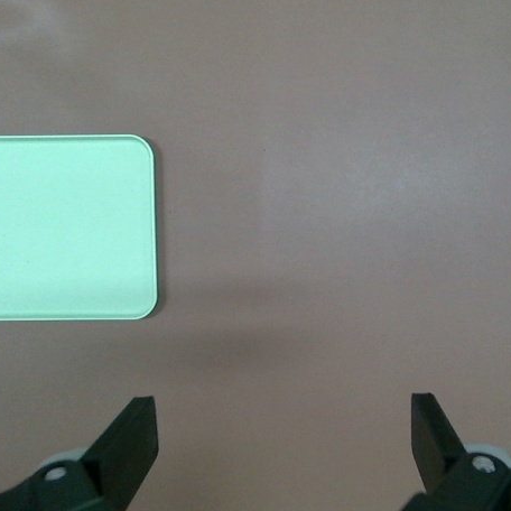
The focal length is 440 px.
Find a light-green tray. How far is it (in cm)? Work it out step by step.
Pixel: (55, 219)
Opposite edges: (54, 137), (54, 318)
Apparent size = 318 - 137 = 181 px
Real size ≈ 26.7 cm
Depth = focal length · real size / apparent size = 440 · 26.7 / 181 = 64.9 cm
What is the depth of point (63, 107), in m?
0.62
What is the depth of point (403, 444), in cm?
64.9
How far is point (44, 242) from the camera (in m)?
0.63
